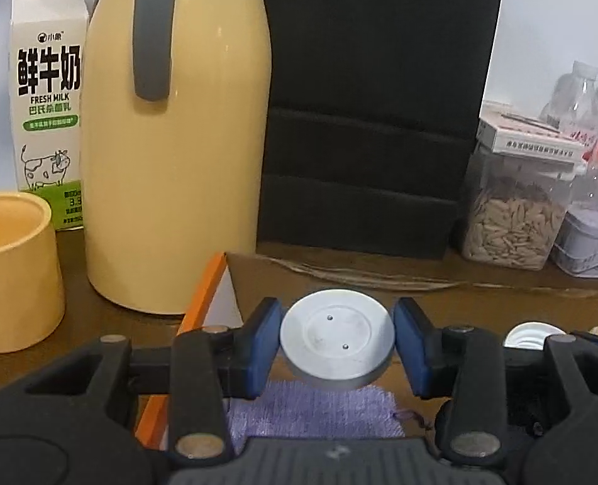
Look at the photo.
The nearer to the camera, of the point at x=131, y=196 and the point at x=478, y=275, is the point at x=131, y=196.
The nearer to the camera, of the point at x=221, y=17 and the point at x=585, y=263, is the point at x=221, y=17.
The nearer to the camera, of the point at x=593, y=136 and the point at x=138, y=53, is the point at x=138, y=53.
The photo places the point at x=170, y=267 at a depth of 314 mm.
